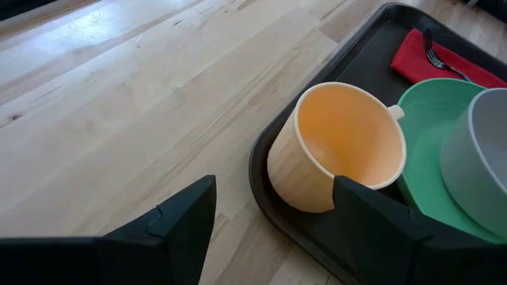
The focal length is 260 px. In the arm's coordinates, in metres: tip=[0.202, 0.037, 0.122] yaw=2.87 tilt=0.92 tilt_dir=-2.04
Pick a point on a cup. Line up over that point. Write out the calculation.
Cup: at (474, 146)
Spot straight below the gripper: (231, 244)
Error right in the picture ≈ 0.201 m
Error up in the picture ≈ 0.075 m
Picture right, in the arm's axes = (cos(yaw), sin(yaw)) = (cos(2.87), sin(2.87)) = (-0.963, 0.268)
Picture up, in the arm's axes = (-sin(yaw), cos(yaw)) = (-0.268, -0.963)
Move = error right × picture right + error up × picture up = 0.201 × (-0.963, 0.268) + 0.075 × (-0.268, -0.963) = (-0.214, -0.018) m
Goal = tip + move = (0.202, 0.037) + (-0.214, -0.018) = (-0.012, 0.019) m
Distance to move = √((-0.214)² + (-0.018)²) = 0.215 m
Lined up before moving (within 0.02 m)? 0.215 ≥ 0.02, so no
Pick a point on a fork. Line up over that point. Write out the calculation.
Fork: at (433, 59)
Spot straight below the gripper: (231, 244)
Error right in the picture ≈ 0.293 m
Error up in the picture ≈ 0.271 m
Picture right, in the arm's axes = (cos(yaw), sin(yaw)) = (cos(2.87), sin(2.87)) = (-0.963, 0.268)
Picture up, in the arm's axes = (-sin(yaw), cos(yaw)) = (-0.268, -0.963)
Move = error right × picture right + error up × picture up = 0.293 × (-0.963, 0.268) + 0.271 × (-0.268, -0.963) = (-0.355, -0.182) m
Goal = tip + move = (0.202, 0.037) + (-0.355, -0.182) = (-0.153, -0.145) m
Distance to move = √((-0.355)² + (-0.182)²) = 0.399 m
Lined up before moving (within 0.02 m)? 0.399 ≥ 0.02, so no
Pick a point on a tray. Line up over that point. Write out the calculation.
Tray: at (368, 51)
Spot straight below the gripper: (231, 244)
Error right in the picture ≈ 0.187 m
Error up in the picture ≈ 0.270 m
Picture right, in the arm's axes = (cos(yaw), sin(yaw)) = (cos(2.87), sin(2.87)) = (-0.963, 0.268)
Picture up, in the arm's axes = (-sin(yaw), cos(yaw)) = (-0.268, -0.963)
Move = error right × picture right + error up × picture up = 0.187 × (-0.963, 0.268) + 0.270 × (-0.268, -0.963) = (-0.252, -0.210) m
Goal = tip + move = (0.202, 0.037) + (-0.252, -0.210) = (-0.050, -0.173) m
Distance to move = √((-0.252)² + (-0.210)²) = 0.328 m
Lined up before moving (within 0.02 m)? 0.328 ≥ 0.02, so no
